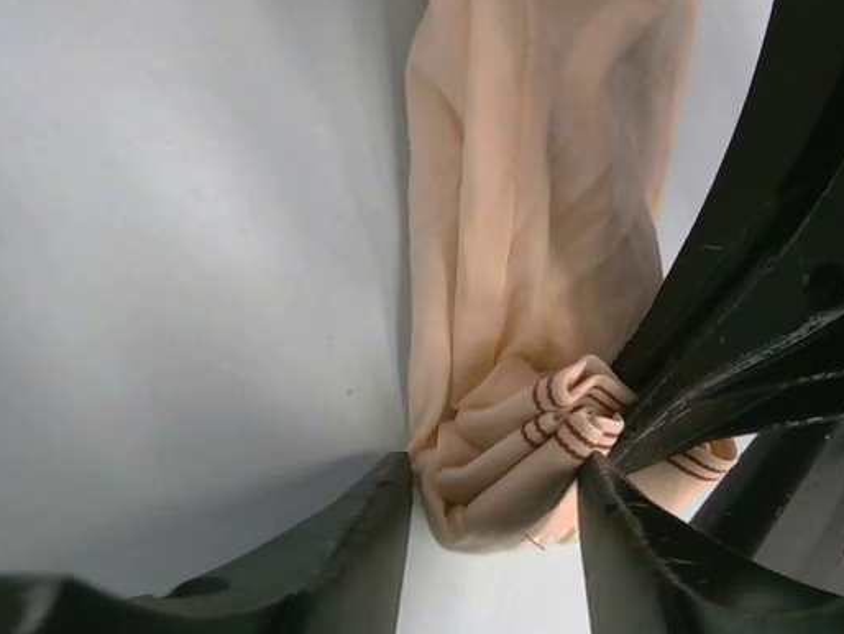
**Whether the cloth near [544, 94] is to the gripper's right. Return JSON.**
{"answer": true}

